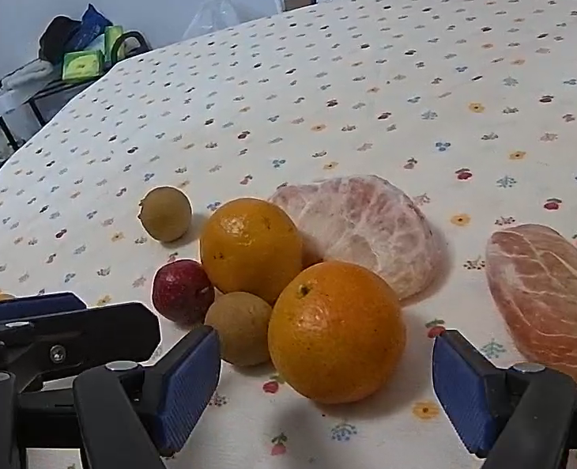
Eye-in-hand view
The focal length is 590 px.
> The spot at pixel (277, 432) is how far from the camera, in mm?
178 mm, roughly.
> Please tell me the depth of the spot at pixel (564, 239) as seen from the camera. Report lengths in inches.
That's 7.3 in.
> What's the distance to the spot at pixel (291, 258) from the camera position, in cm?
The spot at pixel (291, 258) sits about 21.4 cm away.
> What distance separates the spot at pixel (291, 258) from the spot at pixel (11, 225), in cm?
24.7 cm or so.
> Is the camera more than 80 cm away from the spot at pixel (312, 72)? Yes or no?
No.
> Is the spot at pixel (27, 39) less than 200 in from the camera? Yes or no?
Yes.
